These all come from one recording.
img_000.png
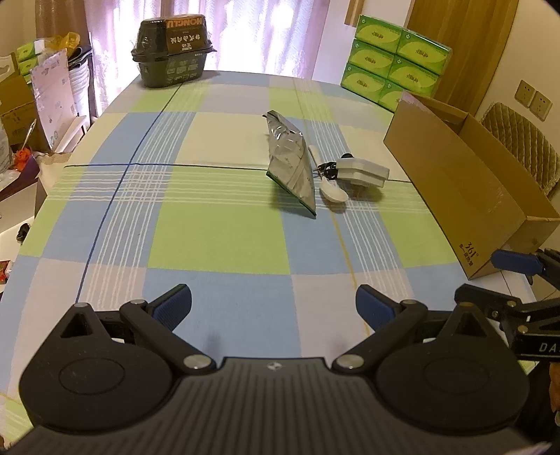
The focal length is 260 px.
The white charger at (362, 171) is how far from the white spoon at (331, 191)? 0.049m.
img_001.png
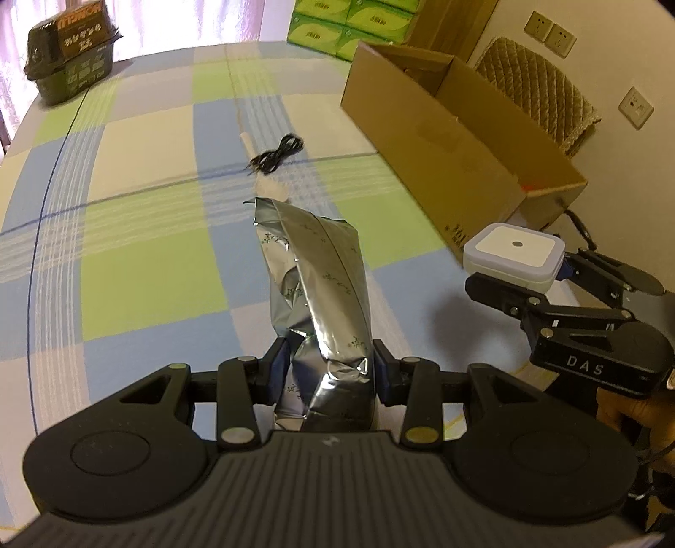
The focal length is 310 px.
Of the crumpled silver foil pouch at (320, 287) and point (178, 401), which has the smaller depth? Point (178, 401).
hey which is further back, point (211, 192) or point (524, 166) Point (524, 166).
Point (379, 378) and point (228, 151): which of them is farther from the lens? Point (228, 151).
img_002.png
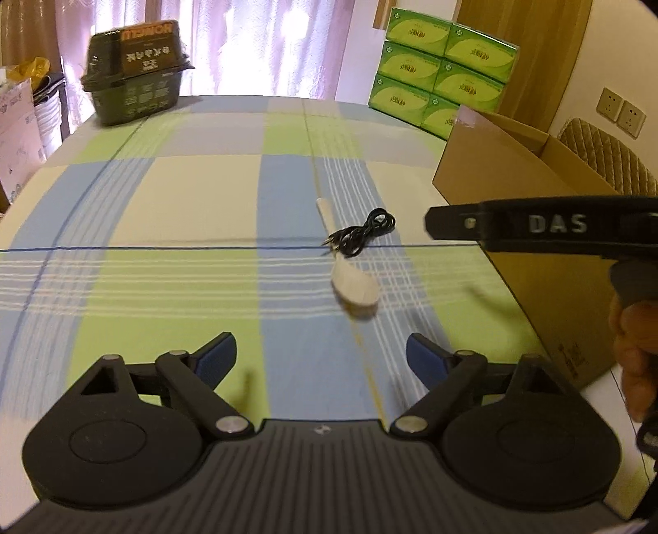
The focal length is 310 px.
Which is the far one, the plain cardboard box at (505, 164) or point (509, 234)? The plain cardboard box at (505, 164).
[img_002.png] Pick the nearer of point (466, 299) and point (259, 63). Point (466, 299).
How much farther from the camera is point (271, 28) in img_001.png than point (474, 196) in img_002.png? 0.798m.
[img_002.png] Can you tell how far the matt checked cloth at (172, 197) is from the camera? 0.295m.
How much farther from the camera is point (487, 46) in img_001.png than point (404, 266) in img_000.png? 0.465m.
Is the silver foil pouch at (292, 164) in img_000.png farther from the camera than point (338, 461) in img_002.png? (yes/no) Yes.
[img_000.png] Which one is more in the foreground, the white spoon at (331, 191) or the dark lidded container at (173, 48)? The white spoon.
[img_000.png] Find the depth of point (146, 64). 0.453m.
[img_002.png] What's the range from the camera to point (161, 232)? 0.257m.
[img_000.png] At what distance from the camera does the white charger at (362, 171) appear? 0.325m.
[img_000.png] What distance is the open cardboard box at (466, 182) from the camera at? 0.290m.
